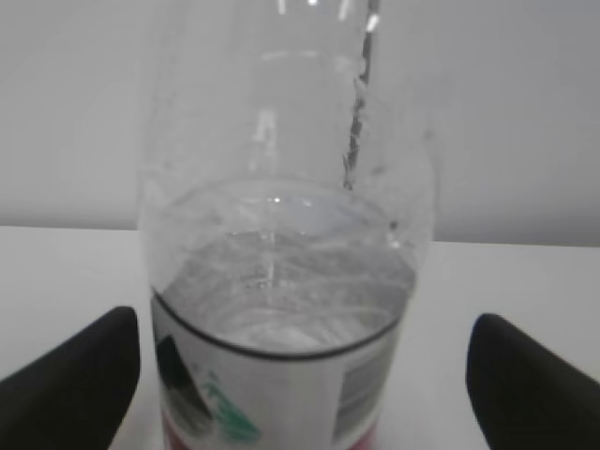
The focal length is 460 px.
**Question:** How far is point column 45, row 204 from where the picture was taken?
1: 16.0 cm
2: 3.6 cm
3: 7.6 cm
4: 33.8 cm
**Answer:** 4

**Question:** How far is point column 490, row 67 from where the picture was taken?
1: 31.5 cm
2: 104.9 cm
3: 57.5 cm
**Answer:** 1

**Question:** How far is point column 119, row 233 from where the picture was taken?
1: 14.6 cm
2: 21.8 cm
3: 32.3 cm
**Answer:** 3

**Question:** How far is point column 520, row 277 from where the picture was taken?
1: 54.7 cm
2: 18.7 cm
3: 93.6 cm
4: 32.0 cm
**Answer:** 4

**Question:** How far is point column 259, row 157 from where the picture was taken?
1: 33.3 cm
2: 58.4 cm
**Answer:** 1

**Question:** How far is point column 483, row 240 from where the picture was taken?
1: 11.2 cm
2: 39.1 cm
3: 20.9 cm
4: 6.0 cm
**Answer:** 2

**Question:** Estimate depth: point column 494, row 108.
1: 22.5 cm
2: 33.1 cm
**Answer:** 2

